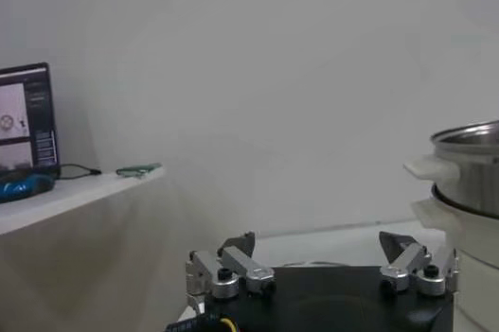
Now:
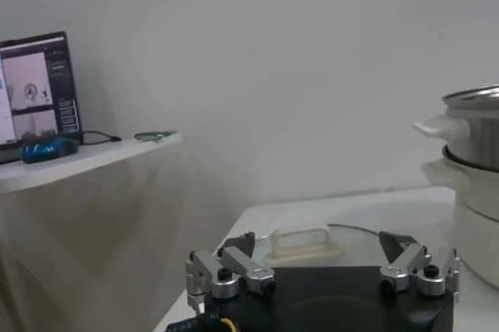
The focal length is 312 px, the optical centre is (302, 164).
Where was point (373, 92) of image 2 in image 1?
[360, 126]
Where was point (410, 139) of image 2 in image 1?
[397, 172]
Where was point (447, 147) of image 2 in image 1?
[436, 187]
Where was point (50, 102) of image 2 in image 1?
[27, 134]
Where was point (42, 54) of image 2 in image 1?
[21, 85]
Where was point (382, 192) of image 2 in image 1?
[370, 226]
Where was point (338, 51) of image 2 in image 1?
[325, 86]
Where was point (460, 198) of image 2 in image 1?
[451, 240]
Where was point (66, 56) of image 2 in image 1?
[47, 87]
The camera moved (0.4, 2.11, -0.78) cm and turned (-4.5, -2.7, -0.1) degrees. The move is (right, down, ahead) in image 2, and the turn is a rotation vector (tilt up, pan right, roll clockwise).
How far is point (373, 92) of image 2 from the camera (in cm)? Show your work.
In image 1: (360, 126)
Lens distortion: small
Corrected for the turn = (360, 126) rotated by (4.5, 2.7, 0.1) degrees = (376, 100)
Shift in y = 100 − 92 = 8 px, too small to triangulate
Depth by eye ≈ 69.2 cm
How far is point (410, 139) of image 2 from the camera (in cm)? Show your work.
In image 1: (397, 172)
Lens distortion: small
Corrected for the turn = (397, 172) rotated by (4.5, 2.7, 0.1) degrees = (413, 148)
Shift in y = 148 − 139 = 9 px, too small to triangulate
Depth by eye ≈ 70.4 cm
